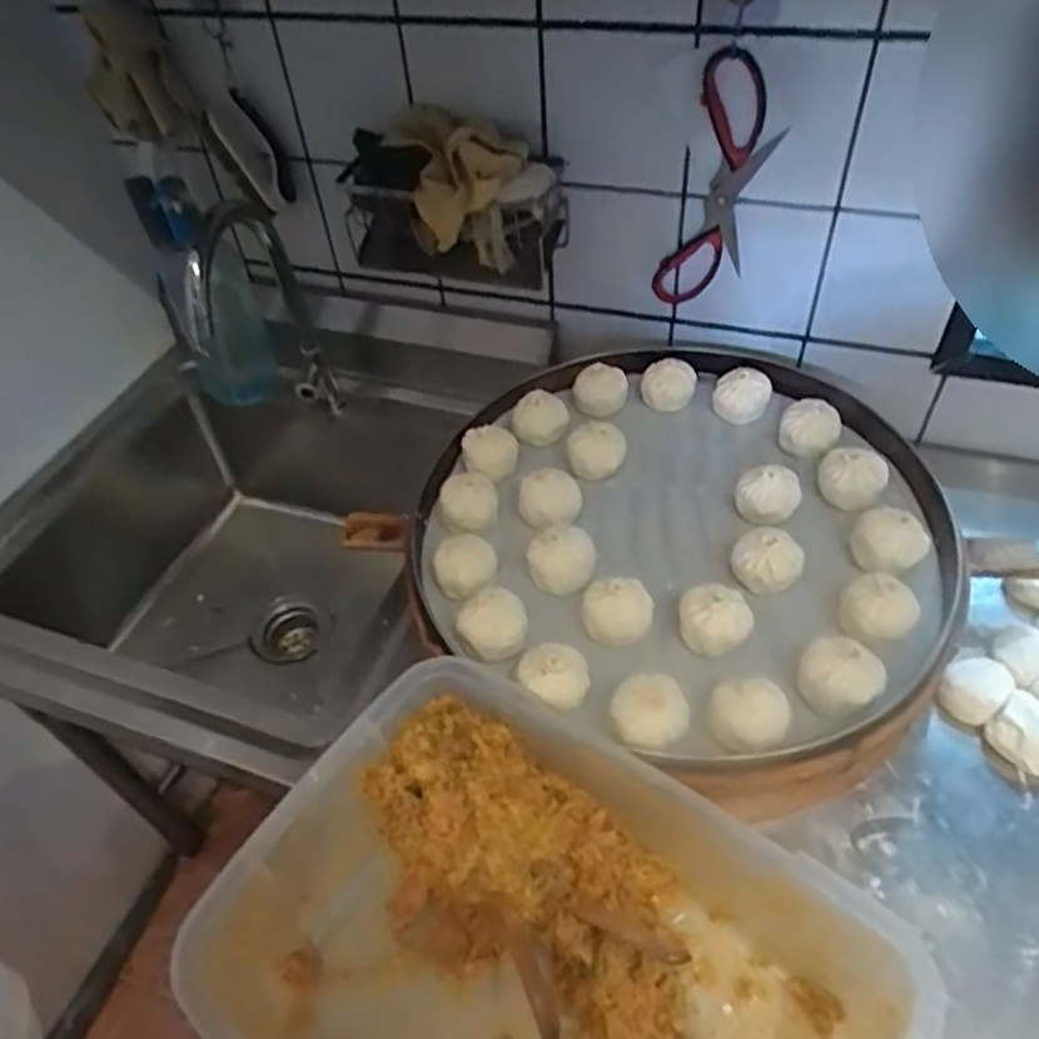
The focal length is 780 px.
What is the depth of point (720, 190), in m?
0.78
